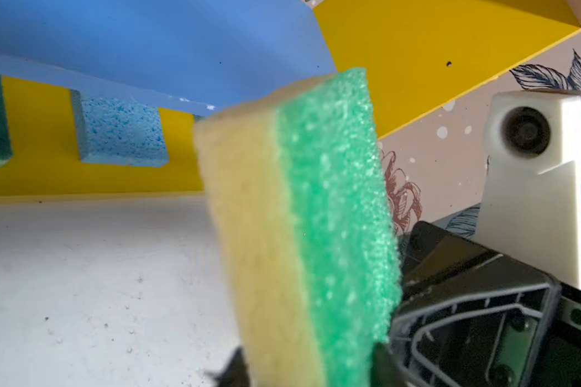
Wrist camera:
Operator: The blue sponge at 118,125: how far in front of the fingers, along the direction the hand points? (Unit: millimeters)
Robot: 231 mm ahead.
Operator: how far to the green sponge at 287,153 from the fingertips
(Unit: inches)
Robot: Distance is 2.3 in.
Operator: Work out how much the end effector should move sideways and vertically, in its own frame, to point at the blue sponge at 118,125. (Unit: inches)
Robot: Go 6.2 in left and 1.5 in down.
